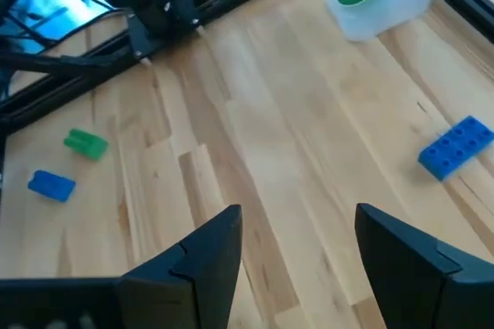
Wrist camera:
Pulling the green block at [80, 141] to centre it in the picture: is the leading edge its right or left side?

Right

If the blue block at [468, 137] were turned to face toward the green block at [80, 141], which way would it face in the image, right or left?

Left

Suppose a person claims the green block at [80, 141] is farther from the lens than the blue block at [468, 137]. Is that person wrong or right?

Right

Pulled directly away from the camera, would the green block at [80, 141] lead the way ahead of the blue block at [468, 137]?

Yes

